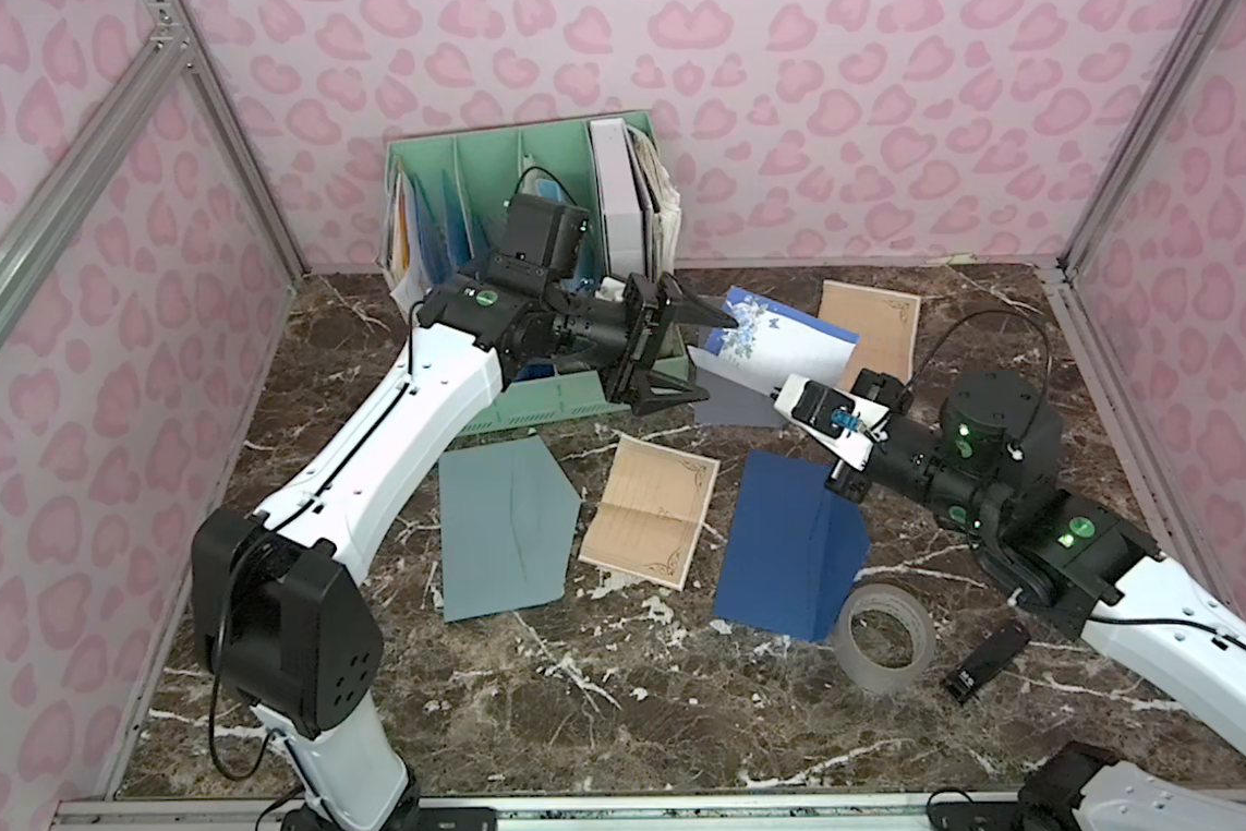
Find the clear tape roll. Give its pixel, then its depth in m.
(882, 638), 0.879 m
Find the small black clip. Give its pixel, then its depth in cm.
(987, 665), 83.0 cm
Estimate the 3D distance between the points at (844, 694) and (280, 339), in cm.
87.3
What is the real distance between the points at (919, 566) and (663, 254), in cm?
46.4
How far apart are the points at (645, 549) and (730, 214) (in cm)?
52.4
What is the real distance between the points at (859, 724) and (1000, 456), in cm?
42.8
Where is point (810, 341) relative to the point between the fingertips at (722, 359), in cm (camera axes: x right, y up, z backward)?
8.1, 1.6, -0.3
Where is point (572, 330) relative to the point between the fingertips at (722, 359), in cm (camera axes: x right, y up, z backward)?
-13.0, 2.5, 6.0
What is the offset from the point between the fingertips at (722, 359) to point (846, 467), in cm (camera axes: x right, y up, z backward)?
8.4, -7.9, 11.6
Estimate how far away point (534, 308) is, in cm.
60.5
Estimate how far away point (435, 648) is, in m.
0.878
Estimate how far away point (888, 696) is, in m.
0.841
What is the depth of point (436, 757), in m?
0.807
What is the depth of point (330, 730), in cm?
48.6
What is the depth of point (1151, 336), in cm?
111.2
